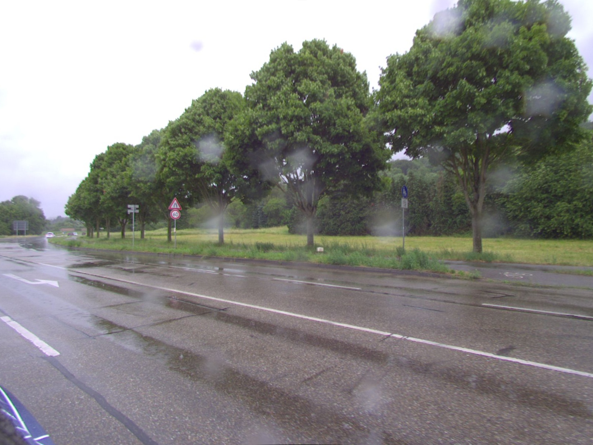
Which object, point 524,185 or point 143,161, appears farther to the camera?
point 524,185

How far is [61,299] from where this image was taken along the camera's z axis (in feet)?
26.2

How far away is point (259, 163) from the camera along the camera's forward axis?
876 inches

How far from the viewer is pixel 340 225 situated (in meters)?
58.2

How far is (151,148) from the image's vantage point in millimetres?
33149

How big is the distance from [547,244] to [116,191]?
4168 cm

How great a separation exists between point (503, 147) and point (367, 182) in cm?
676

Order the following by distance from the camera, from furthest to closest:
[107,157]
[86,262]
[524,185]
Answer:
[107,157]
[524,185]
[86,262]

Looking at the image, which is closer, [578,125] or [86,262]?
[578,125]

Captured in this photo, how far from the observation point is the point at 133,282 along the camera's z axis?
10866 mm

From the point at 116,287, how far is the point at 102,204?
4259 centimetres

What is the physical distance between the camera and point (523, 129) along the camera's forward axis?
13.9m

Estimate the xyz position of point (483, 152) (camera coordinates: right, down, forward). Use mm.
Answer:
(7703, -2810, 15032)

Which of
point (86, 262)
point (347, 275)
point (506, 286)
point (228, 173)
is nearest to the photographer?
point (506, 286)

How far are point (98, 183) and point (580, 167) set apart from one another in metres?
54.2

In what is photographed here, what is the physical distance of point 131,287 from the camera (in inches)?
381

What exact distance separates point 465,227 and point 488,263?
3201cm

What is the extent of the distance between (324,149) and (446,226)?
3340 centimetres

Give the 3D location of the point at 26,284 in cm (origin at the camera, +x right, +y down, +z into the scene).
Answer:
(-761, 169, 1058)

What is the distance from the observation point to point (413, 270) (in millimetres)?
11892

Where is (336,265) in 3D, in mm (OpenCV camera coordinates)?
(1495, 1551, 13714)

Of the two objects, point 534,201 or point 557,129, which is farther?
point 534,201

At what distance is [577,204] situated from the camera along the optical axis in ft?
114
